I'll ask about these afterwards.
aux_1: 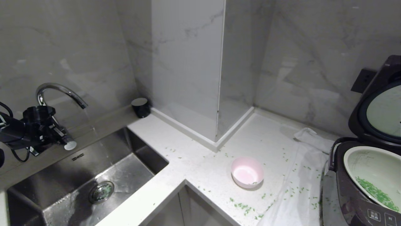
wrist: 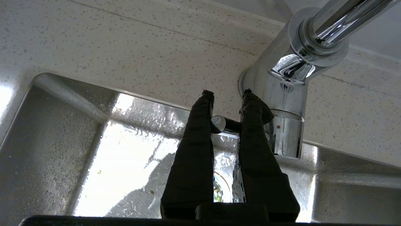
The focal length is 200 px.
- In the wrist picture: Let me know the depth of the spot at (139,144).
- 44 cm
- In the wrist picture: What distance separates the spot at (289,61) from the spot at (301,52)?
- 1 cm
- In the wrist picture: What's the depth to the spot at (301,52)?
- 15 cm
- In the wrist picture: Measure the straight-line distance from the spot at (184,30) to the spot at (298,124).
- 18 cm
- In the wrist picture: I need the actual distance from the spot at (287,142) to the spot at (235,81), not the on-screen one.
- 11 cm
